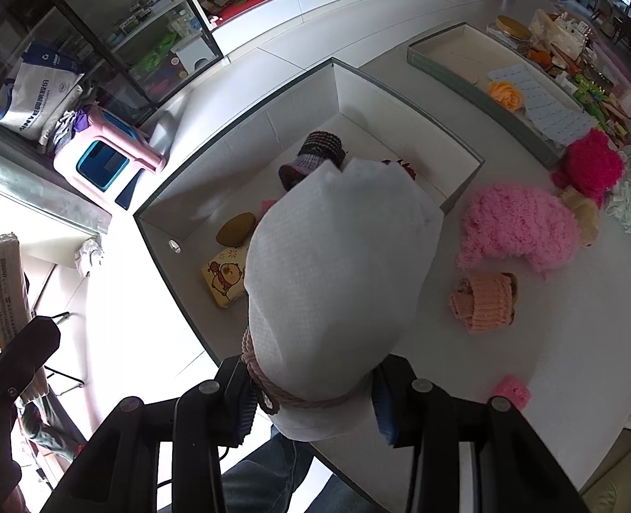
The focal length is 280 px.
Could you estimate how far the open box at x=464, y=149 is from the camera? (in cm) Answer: ~20.8cm
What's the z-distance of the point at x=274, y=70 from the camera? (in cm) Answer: ~112.9cm
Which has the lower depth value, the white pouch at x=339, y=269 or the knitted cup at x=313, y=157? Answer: The white pouch
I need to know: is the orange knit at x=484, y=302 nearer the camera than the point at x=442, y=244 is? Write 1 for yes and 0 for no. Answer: 1
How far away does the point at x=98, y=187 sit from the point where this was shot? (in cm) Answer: ~88.4cm
